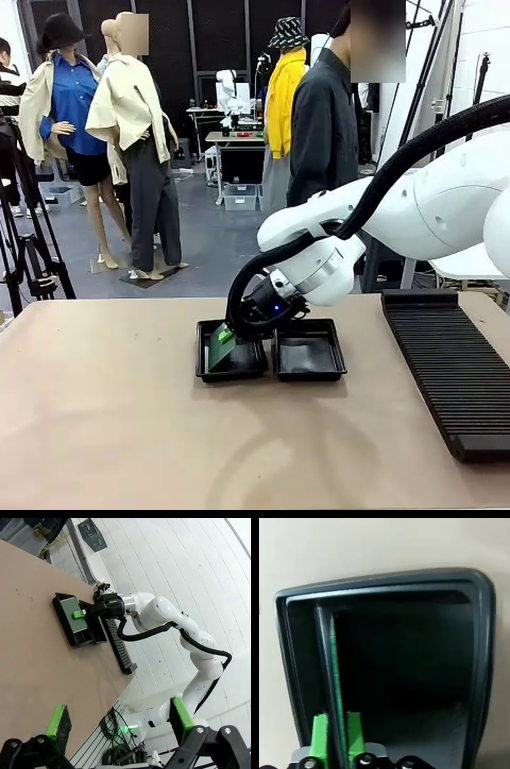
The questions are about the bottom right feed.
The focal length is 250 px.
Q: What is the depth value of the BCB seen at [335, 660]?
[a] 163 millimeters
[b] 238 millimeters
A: [a]
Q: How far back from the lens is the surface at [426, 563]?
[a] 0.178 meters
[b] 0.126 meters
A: [b]
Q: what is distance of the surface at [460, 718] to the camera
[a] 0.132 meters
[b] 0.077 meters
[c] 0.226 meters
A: [a]
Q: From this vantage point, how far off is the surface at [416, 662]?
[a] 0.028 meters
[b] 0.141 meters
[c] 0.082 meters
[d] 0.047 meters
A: [b]
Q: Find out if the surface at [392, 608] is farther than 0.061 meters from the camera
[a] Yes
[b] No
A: [a]
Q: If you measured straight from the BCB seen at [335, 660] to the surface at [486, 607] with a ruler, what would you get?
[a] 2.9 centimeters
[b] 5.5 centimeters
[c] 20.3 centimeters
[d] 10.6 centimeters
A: [d]
